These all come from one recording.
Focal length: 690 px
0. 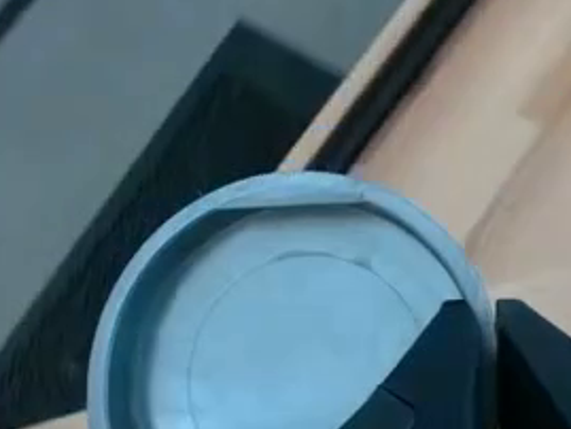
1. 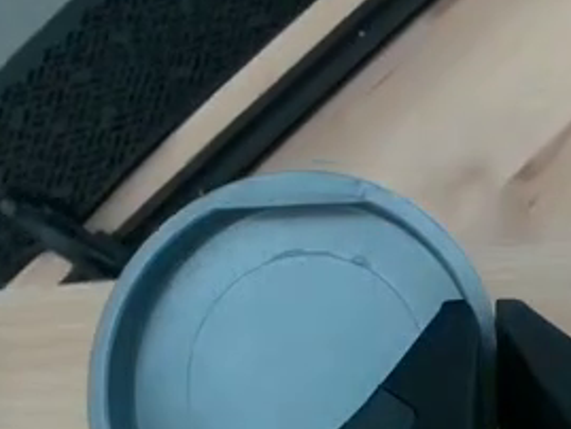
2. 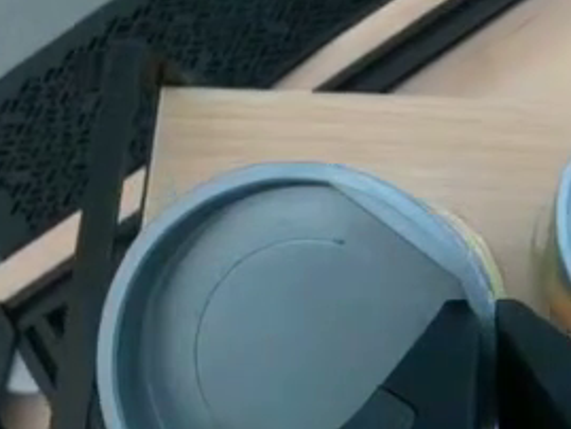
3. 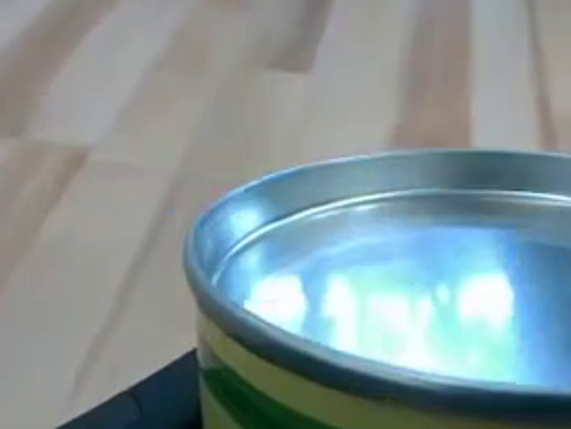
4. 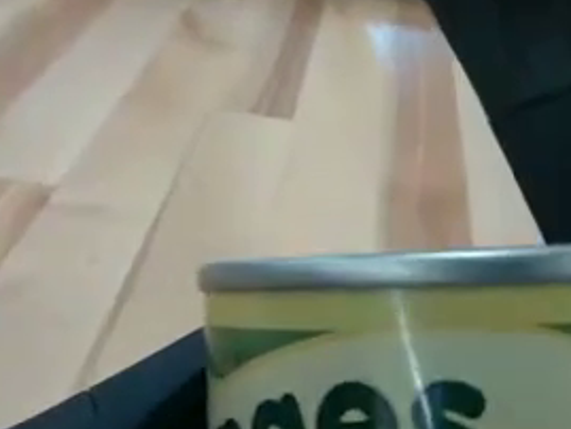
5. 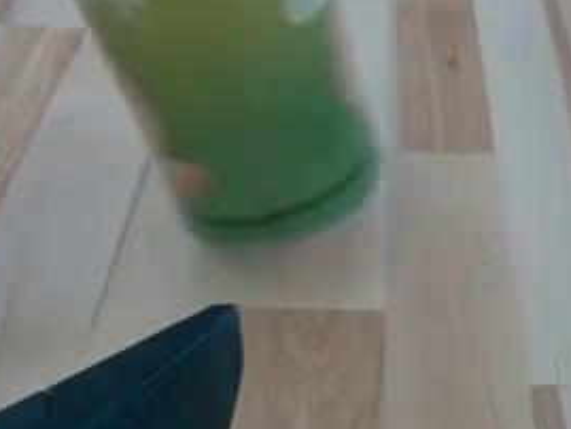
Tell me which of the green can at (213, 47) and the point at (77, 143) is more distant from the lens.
the point at (77, 143)
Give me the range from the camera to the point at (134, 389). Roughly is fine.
8 cm
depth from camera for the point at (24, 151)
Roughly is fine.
28 cm
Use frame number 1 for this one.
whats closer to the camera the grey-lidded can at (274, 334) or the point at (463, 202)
the grey-lidded can at (274, 334)
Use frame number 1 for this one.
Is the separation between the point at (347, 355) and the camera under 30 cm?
yes
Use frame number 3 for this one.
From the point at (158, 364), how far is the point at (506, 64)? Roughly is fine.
26 cm
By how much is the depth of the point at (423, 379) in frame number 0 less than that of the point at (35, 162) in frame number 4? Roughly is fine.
25 cm
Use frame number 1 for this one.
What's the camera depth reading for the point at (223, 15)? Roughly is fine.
69 cm
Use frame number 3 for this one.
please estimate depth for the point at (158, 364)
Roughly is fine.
25 cm
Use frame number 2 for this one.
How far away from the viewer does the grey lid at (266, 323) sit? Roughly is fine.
12 cm
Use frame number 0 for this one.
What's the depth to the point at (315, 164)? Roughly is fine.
47 cm
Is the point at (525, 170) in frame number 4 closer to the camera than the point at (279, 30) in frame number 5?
yes
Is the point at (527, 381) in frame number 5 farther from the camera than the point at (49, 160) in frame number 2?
no
